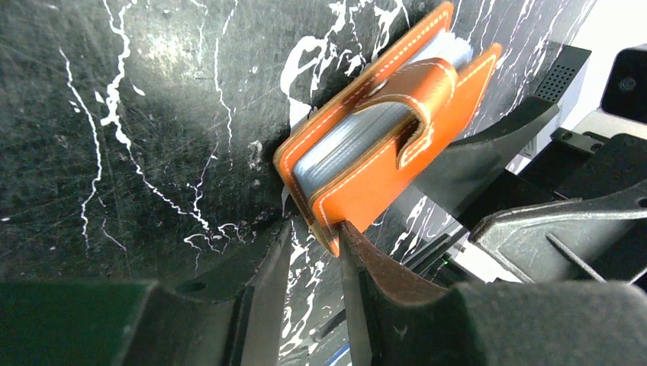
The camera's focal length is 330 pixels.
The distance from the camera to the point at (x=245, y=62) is 4 inches.
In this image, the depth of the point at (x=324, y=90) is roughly 5 inches.
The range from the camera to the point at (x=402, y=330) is 2 inches.
